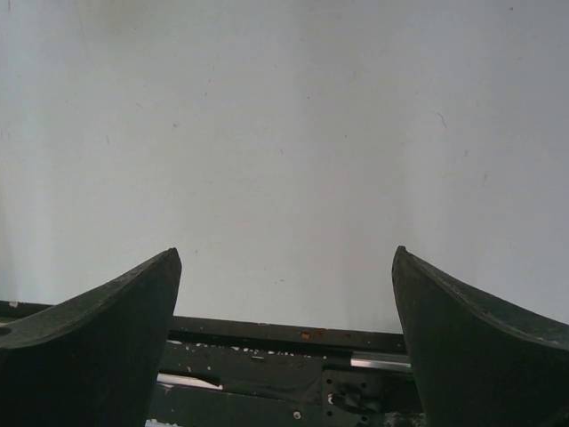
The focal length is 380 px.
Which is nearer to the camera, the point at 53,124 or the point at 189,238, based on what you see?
the point at 189,238

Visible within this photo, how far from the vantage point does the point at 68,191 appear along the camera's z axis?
0.54 meters

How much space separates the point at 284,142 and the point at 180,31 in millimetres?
194

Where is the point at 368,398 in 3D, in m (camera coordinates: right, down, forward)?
(0.097, 0.213, 0.439)

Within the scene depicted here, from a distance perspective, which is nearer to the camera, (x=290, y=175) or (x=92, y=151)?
(x=290, y=175)

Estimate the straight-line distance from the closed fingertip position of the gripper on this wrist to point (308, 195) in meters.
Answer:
0.30

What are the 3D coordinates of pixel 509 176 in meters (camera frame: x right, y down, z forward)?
(0.229, -0.037, 0.384)

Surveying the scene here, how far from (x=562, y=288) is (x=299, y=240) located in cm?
27.6

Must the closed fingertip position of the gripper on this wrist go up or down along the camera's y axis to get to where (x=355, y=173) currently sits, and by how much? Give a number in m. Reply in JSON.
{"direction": "up", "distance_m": 0.061}

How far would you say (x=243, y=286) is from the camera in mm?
479

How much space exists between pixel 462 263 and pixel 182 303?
1.133ft

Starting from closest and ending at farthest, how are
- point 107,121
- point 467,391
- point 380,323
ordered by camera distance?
point 467,391, point 380,323, point 107,121

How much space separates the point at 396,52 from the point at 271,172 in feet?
0.62

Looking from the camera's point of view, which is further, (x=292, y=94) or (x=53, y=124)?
(x=53, y=124)

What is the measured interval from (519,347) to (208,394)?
50.5cm

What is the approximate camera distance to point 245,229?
1.545 ft

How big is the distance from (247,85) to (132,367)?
40.1cm

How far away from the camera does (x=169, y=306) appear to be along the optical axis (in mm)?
137

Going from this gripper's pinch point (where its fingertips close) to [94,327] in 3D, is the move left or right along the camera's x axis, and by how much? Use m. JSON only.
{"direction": "left", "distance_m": 0.041}

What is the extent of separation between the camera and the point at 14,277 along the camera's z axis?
58.9 centimetres

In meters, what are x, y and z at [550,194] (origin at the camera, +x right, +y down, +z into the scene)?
(0.265, -0.019, 0.375)

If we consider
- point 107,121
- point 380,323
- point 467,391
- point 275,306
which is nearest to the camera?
point 467,391

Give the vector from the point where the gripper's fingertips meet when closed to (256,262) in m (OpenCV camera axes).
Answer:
(-0.034, 0.044, 0.321)

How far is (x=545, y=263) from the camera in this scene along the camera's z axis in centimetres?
38.2

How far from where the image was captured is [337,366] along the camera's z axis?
45.1 cm

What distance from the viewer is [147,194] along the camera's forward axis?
50.6 cm

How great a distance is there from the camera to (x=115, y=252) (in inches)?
20.86
